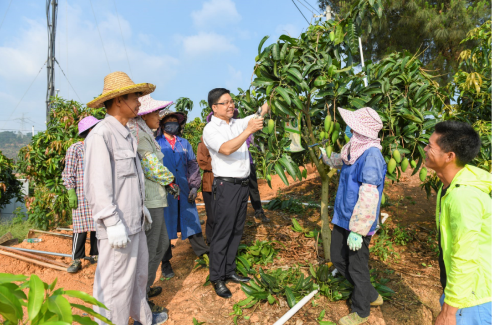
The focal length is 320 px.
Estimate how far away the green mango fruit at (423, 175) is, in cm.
268.8
